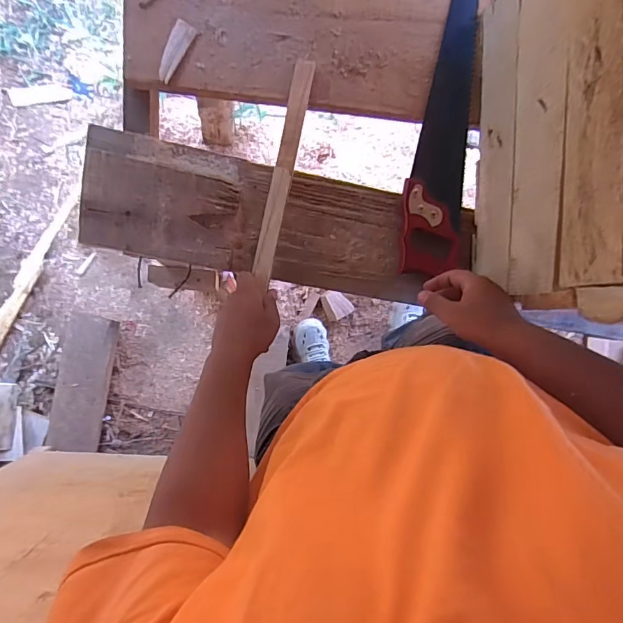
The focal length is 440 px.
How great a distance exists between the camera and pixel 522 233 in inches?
21.89

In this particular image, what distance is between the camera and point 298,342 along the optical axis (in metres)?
1.27

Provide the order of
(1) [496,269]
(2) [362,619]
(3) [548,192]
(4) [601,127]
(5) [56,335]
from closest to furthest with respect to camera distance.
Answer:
(2) [362,619] → (4) [601,127] → (3) [548,192] → (1) [496,269] → (5) [56,335]

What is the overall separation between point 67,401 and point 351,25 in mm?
1062

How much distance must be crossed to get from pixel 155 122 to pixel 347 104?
28.2 centimetres

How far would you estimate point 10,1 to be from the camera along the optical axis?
165.0cm

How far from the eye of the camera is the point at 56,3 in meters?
1.69

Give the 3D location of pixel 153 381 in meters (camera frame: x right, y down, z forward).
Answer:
(-0.468, 0.215, 1.270)

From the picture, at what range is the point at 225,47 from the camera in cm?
63.9

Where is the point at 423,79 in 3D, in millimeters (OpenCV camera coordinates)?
(159, -325, 670)

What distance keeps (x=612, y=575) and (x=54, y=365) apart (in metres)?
1.38

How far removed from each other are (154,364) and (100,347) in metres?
0.17

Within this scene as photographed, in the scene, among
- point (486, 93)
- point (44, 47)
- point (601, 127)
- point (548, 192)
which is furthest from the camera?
point (44, 47)

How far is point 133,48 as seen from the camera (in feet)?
2.03

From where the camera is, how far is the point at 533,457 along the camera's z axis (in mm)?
227

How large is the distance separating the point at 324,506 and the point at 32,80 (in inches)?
73.75

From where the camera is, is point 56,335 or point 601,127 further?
point 56,335

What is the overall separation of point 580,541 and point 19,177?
1698mm

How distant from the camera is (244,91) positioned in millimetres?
649

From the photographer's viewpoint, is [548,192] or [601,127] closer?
[601,127]

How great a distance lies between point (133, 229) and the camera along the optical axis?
1.957 ft

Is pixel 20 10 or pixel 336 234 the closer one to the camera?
pixel 336 234

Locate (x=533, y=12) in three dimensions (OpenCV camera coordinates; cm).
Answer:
(26.1, -34.5, 56.1)
